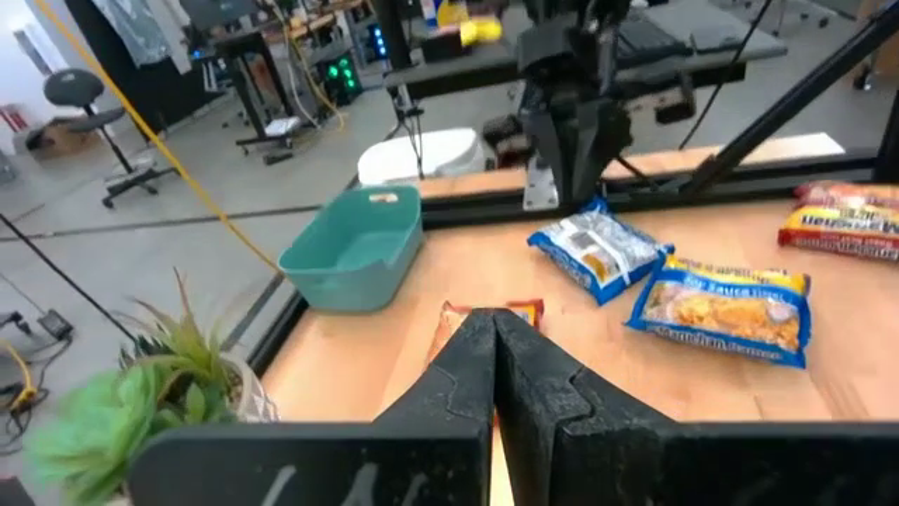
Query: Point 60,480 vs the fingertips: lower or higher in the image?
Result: lower
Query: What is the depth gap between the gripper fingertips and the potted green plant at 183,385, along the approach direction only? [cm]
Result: 16.6 cm
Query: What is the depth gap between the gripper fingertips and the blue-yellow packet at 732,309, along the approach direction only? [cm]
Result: 25.6 cm
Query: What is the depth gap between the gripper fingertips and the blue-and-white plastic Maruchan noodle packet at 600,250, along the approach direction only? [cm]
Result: 39.2 cm
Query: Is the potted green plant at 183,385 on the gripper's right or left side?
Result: left
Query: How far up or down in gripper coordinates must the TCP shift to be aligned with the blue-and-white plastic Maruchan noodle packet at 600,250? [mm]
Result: down: 114 mm
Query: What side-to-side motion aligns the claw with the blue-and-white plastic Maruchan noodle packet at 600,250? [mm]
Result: right: 156 mm
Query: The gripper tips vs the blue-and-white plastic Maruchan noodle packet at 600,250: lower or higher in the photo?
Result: lower
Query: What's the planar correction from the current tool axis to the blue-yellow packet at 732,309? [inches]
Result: right: 9.1 in, down: 4.7 in
